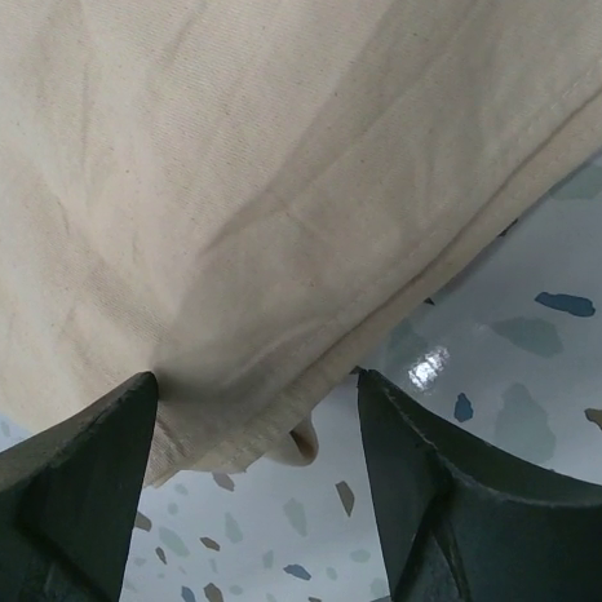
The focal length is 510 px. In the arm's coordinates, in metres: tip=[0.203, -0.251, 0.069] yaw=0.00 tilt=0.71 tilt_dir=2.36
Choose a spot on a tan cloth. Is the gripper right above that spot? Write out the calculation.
Tan cloth: pixel (202, 182)
Spot straight below the gripper: (258, 379)
Error right in the picture ≈ -0.011 m
Error up in the picture ≈ 0.057 m
Picture right, in the arm's axes = (cos(yaw), sin(yaw)) = (cos(0.00), sin(0.00)) = (1.000, 0.000)
Picture up, in the arm's axes = (-sin(yaw), cos(yaw)) = (0.000, 1.000)
Move = error right × picture right + error up × picture up = -0.011 × (1.000, 0.000) + 0.057 × (0.000, 1.000) = (-0.011, 0.057) m
New position = tip + move = (0.203, -0.251) + (-0.011, 0.057) = (0.192, -0.194) m
Length of the move = √((-0.011)² + 0.057²) = 0.058 m
Lined up (within 0.02 m)? 0.058 ≥ 0.02, so no
